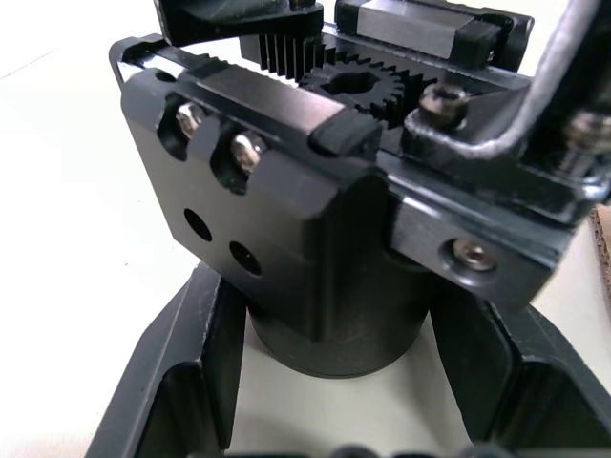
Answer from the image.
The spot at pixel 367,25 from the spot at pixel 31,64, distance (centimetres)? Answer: 23.8 centimetres
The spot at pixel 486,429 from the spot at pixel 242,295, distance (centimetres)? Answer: 5.1 centimetres
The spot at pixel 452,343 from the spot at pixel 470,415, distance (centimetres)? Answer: 1.3 centimetres
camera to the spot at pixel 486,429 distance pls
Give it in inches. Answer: 2.5 inches
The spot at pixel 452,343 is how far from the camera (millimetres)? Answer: 74 millimetres
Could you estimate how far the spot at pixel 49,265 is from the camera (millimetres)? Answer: 111 millimetres
